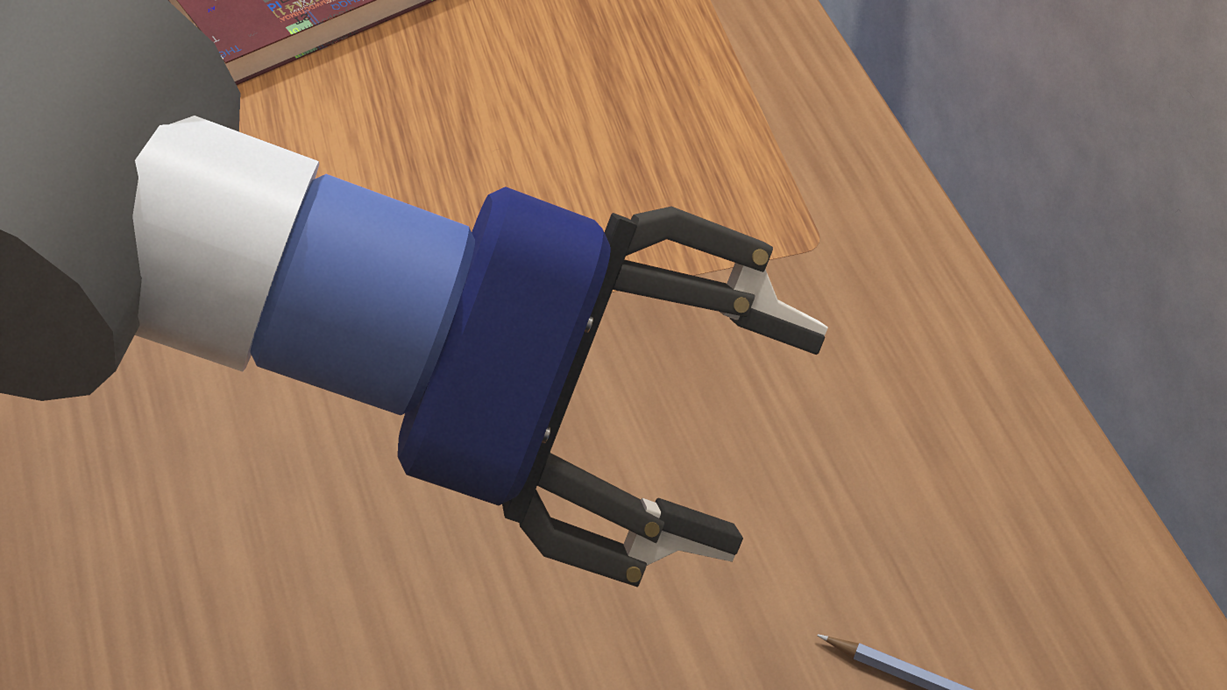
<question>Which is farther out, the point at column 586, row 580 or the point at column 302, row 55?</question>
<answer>the point at column 302, row 55</answer>
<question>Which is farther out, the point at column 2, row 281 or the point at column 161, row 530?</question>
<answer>the point at column 161, row 530</answer>
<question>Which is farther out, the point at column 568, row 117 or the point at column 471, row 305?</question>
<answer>the point at column 568, row 117</answer>
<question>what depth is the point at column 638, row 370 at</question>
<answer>68.3 cm</answer>
